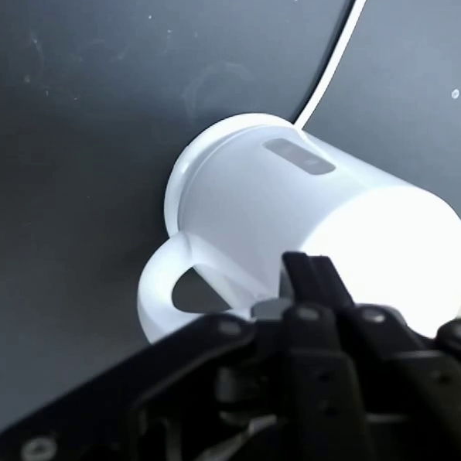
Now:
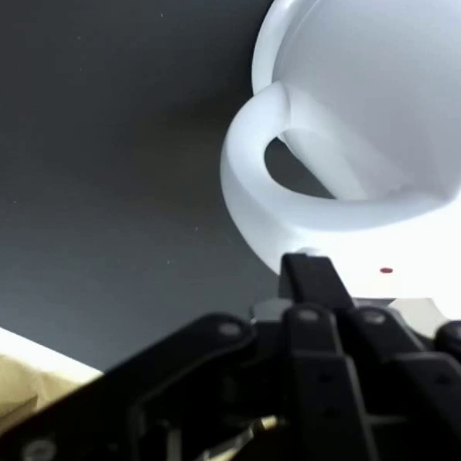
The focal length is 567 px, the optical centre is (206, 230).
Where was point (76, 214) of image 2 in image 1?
[44, 357]
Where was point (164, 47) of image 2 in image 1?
[94, 218]
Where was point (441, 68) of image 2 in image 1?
[266, 211]
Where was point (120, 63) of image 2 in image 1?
[62, 235]
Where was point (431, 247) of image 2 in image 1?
hidden
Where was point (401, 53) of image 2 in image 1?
[245, 203]
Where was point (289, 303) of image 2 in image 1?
on the gripper
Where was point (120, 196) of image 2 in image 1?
[78, 336]
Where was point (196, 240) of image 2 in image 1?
hidden
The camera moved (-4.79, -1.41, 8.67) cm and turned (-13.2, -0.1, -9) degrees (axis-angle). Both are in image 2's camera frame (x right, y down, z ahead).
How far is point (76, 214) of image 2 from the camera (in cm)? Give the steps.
Match in image 1: (44, 357)
Lens distortion: small
With the camera's turn undone = (44, 357) rotated by (13.2, 0.1, 9) degrees = (41, 199)
Shift in x = 41 - 76 = -35 px
Pixels from centre = 41 - 206 = -165 px
Depth = (focal length * move right - pixels from centre * move ahead) / shift = (567 * (-4.79) - (-165) * 8.67) / (-35) = (-2715.93 - (-1430.55)) / (-35) = -1285.38 / (-35) = 36.7 cm
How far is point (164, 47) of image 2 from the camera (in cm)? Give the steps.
Match in image 1: (94, 218)
Lens distortion: small
With the camera's turn undone = (94, 218) rotated by (13.2, 0.1, 9) degrees = (105, 67)
Shift in x = 105 - 164 = -59 px
Pixels from centre = 105 - 206 = -101 px
Depth = (focal length * move right - pixels from centre * move ahead) / shift = (567 * (-4.79) - (-101) * 8.67) / (-59) = (-2715.93 - (-875.67)) / (-59) = -1840.26 / (-59) = 31.2 cm
